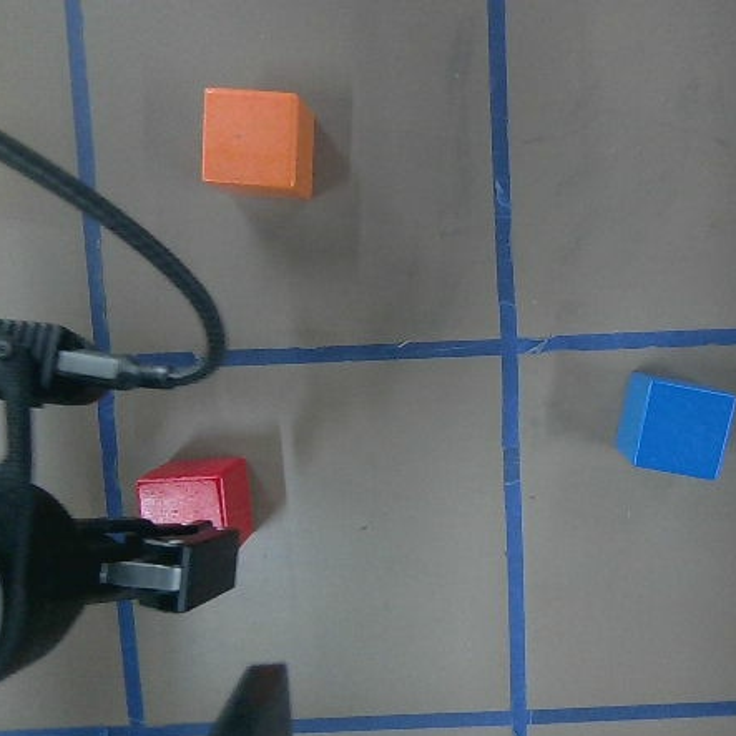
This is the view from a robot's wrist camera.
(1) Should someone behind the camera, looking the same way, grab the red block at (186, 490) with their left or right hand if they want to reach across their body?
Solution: Right
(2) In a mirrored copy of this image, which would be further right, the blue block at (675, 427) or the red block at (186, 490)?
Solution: The red block
